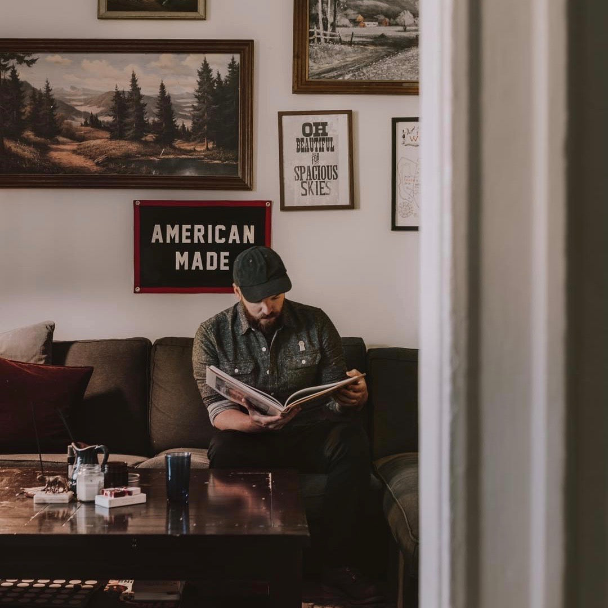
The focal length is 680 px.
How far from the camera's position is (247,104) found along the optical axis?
3.12m

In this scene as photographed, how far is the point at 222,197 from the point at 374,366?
1.08 m

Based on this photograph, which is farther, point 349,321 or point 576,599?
point 349,321

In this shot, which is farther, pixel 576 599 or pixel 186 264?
pixel 186 264

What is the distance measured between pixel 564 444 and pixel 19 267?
3.18 meters

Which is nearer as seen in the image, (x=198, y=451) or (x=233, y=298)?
(x=198, y=451)

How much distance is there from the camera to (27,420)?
8.34 feet

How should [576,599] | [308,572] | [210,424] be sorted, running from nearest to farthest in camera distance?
[576,599], [308,572], [210,424]

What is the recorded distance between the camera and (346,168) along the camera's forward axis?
3.13 metres

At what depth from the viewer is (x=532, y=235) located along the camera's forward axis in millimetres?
307

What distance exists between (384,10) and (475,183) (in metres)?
3.11

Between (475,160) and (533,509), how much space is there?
161 mm

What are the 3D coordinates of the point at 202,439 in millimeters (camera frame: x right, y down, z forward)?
(-403, 537, 2689)

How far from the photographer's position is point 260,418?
2.20 meters

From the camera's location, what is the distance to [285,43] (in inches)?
123

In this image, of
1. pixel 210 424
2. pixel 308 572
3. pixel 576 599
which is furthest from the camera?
pixel 210 424

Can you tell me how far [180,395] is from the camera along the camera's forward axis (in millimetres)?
2734

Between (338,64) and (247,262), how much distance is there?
4.04ft

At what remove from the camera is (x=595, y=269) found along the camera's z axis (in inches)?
12.0

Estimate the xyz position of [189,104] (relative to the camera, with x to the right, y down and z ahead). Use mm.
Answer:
(-529, -922, 3135)

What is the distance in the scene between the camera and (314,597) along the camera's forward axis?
2143 millimetres

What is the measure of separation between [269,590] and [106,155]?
230 cm

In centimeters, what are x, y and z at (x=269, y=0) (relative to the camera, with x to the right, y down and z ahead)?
(-16, -140, 313)
